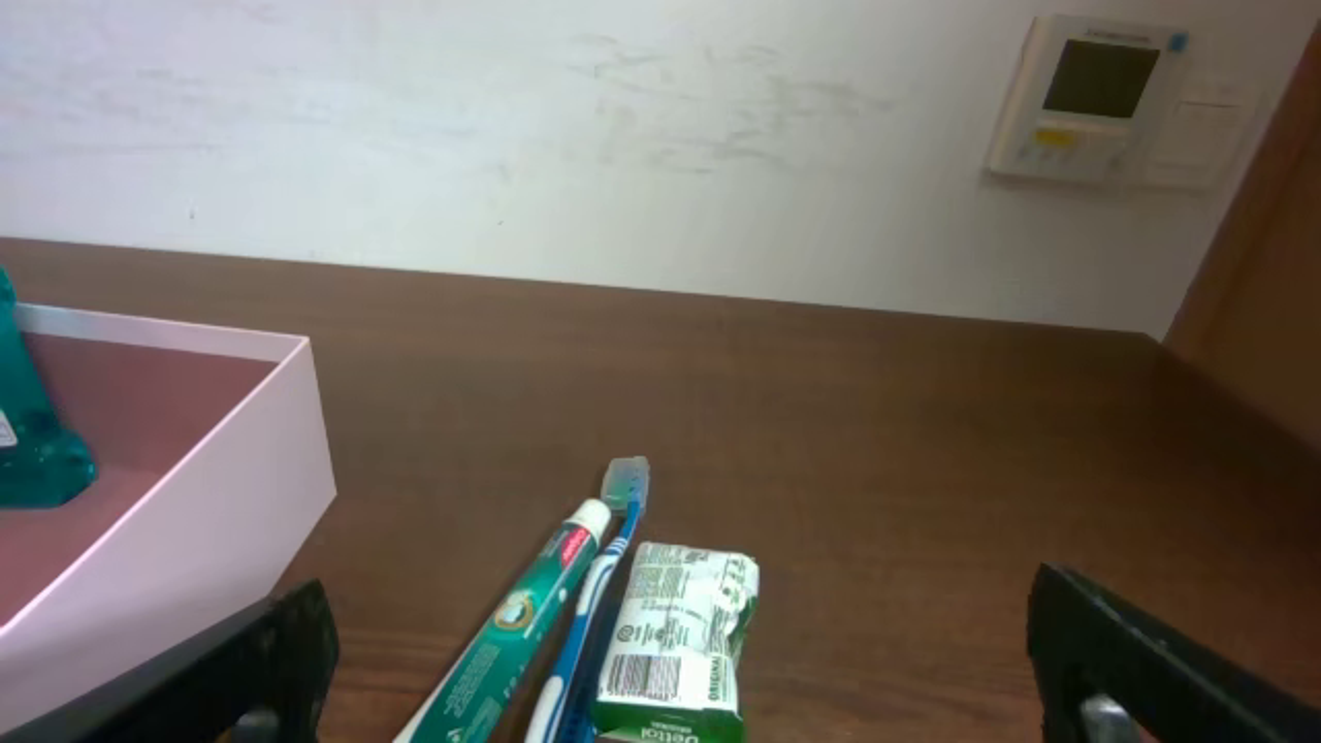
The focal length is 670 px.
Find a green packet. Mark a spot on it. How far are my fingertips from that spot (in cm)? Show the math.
Where the fingertips would meet: at (653, 614), depth ≈ 9.5 cm
Green packet: at (667, 688), depth ≈ 23.6 cm
Ahead = object depth - fingertip depth = 23.6 - 9.5 = 14.1 cm
Right of the fingertips ≈ 0.5 cm
Down from the fingertips ≈ 7.8 cm
Distance = √(ahead² + right² + down²) = √(14.1² + 0.5² + 7.8²) = 16.1 cm
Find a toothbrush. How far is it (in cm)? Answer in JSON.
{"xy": [626, 483], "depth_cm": 36.0}
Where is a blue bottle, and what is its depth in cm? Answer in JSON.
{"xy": [48, 467], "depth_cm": 30.9}
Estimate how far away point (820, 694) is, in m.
0.28
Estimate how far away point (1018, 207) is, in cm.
60.7
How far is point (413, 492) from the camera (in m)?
0.36
